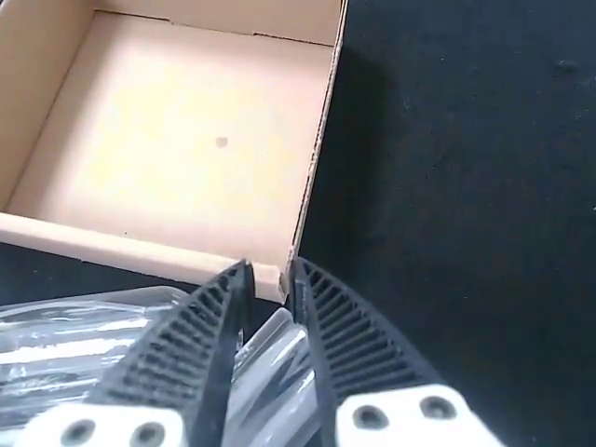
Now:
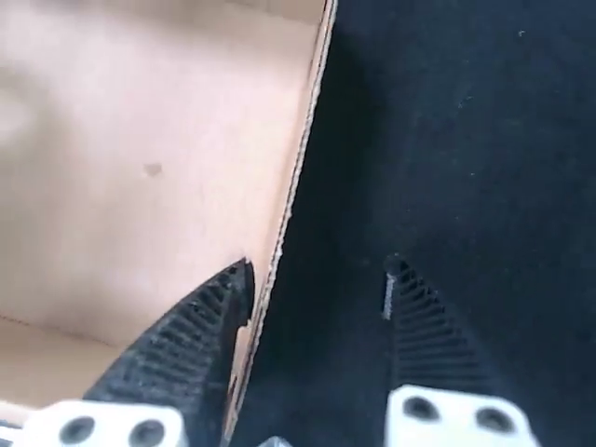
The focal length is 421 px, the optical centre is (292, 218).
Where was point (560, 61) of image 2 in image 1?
[476, 74]
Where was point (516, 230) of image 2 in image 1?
[469, 191]
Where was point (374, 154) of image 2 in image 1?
[349, 150]
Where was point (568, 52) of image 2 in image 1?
[481, 68]
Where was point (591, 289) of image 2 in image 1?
[543, 229]
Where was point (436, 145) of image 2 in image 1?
[395, 139]
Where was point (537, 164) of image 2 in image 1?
[475, 143]
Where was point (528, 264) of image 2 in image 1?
[485, 216]
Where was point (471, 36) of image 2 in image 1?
[408, 67]
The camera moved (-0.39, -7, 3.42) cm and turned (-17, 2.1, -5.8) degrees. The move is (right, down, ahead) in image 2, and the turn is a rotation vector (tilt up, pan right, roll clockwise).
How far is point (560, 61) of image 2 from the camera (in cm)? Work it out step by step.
In image 1: (476, 74)
Lens distortion: small
Corrected for the turn = (476, 74) rotated by (17, -2.1, 5.8) degrees = (507, -59)
Parallax in y = -59 - 61 = -120 px
Pixels from centre = -59 - 218 = -277 px
Depth = (focal length · move down - pixels from centre · move ahead) / parallax = (421 · (-7) - (-277) · 3.42) / (-120) = (-2947 - (-947.34)) / (-120) = -1999.66 / (-120) = 16.7 cm
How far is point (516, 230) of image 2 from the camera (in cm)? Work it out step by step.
In image 1: (469, 191)
Lens distortion: small
Corrected for the turn = (469, 191) rotated by (17, -2.1, 5.8) degrees = (469, 80)
Parallax in y = 80 - 230 = -150 px
Pixels from centre = 80 - 218 = -138 px
Depth = (focal length · move down - pixels from centre · move ahead) / parallax = (421 · (-7) - (-138) · 3.42) / (-150) = (-2947 - (-471.96)) / (-150) = -2475.04 / (-150) = 16.5 cm
